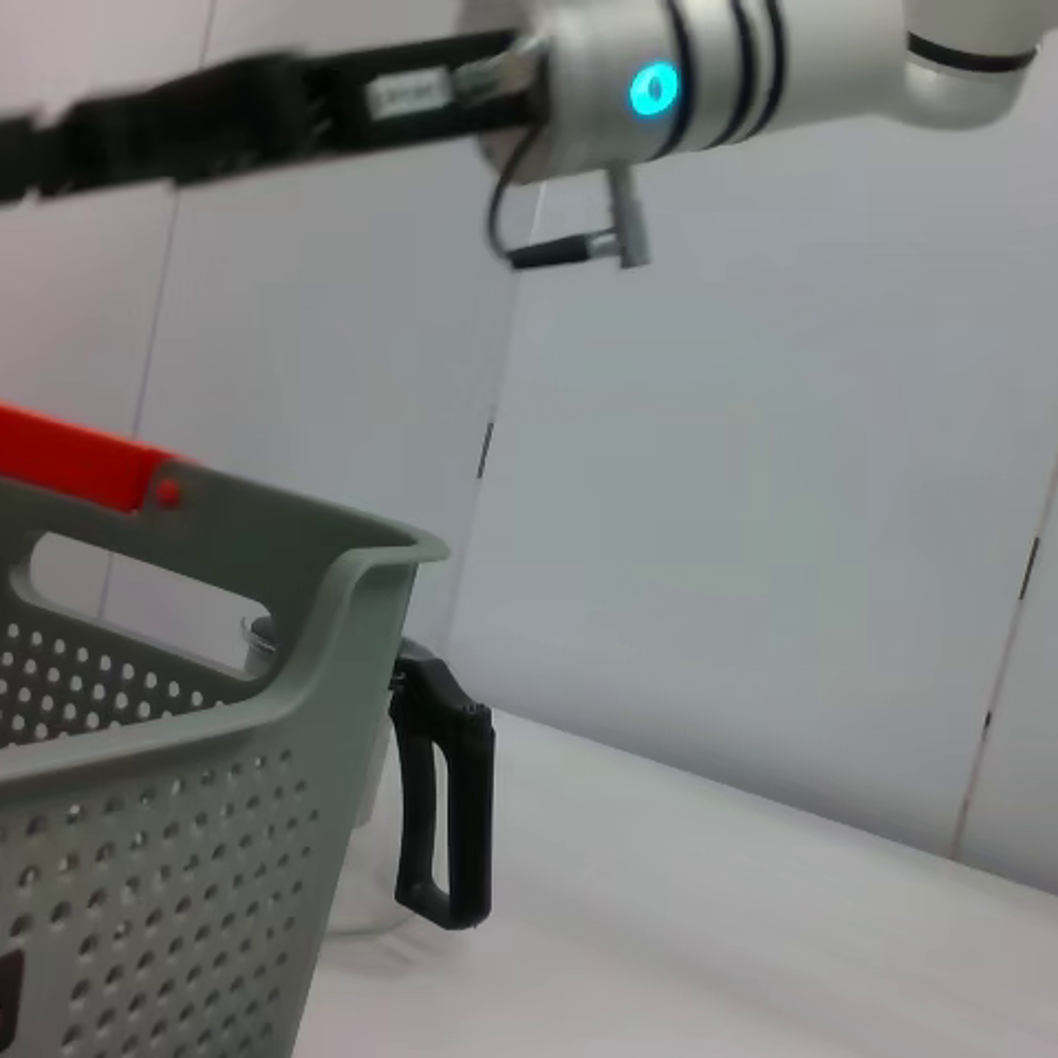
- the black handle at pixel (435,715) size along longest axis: 4.3 in
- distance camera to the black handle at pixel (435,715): 21.4 in
